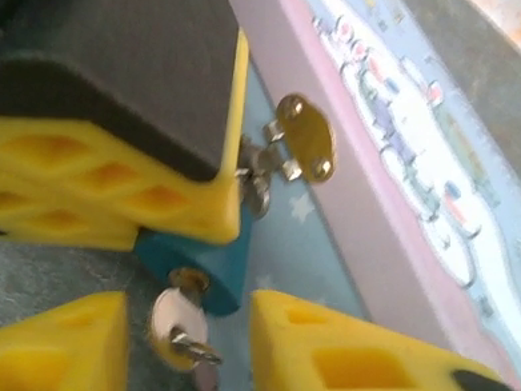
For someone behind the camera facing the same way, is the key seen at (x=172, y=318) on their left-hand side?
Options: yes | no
yes
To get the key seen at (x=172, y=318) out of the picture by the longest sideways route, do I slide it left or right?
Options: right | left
right
